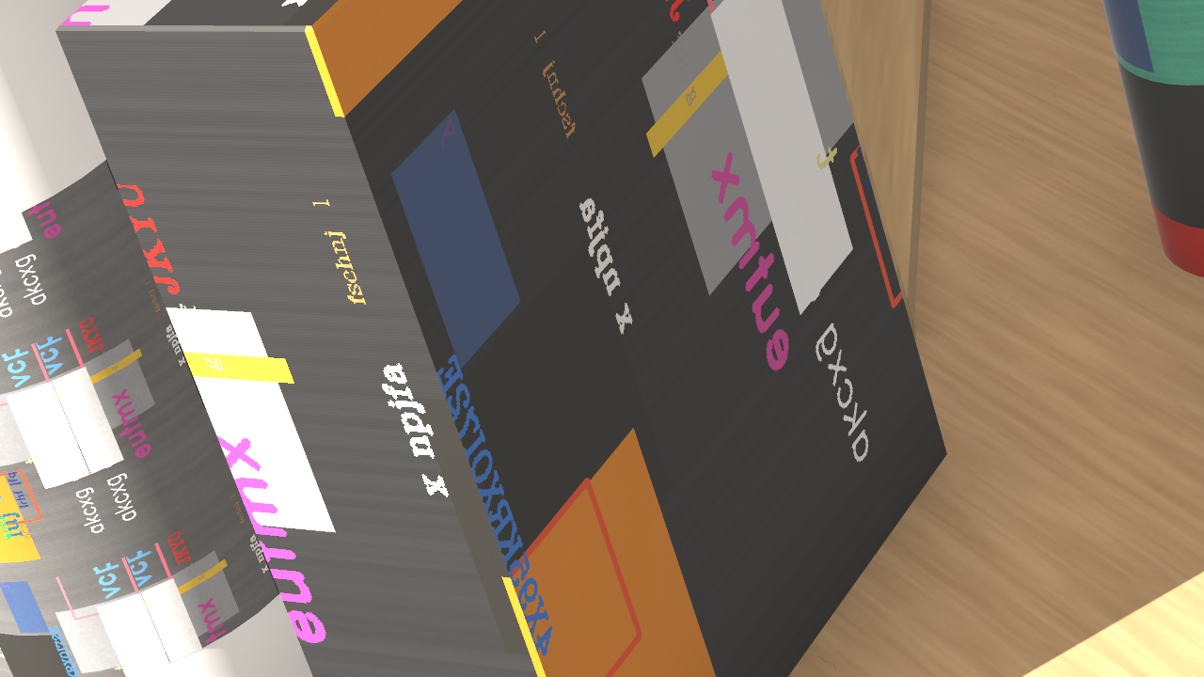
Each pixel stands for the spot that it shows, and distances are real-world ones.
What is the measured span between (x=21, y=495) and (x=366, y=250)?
14.1 centimetres

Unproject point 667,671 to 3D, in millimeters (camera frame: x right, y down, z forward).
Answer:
(14, 70, 786)

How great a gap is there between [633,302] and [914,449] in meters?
0.128

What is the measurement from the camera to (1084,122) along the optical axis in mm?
1005

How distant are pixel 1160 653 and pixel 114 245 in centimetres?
23.9

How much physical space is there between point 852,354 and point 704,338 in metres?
0.064

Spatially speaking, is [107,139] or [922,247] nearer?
[107,139]

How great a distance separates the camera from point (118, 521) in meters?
0.811

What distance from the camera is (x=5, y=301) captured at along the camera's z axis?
0.782 meters

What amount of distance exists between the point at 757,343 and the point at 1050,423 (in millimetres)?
107

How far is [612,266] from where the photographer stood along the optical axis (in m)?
0.761

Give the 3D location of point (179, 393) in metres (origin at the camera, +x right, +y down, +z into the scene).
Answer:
(-0.092, 0.012, 0.810)

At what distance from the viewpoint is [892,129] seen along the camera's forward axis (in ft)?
3.333

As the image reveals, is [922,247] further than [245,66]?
Yes

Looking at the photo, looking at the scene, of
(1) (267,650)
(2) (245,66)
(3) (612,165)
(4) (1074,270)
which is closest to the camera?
(2) (245,66)

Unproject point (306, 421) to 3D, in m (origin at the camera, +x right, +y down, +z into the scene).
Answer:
(-0.059, 0.016, 0.739)

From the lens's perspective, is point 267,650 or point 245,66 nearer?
point 245,66

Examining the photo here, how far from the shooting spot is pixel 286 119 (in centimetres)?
69.2

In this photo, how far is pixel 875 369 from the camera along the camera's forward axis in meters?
0.855

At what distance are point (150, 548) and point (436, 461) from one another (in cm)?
11.5

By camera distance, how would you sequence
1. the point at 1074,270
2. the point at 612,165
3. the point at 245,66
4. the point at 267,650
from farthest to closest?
the point at 1074,270 > the point at 267,650 > the point at 612,165 > the point at 245,66

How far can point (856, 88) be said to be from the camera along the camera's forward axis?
3.418 ft

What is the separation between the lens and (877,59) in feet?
3.456
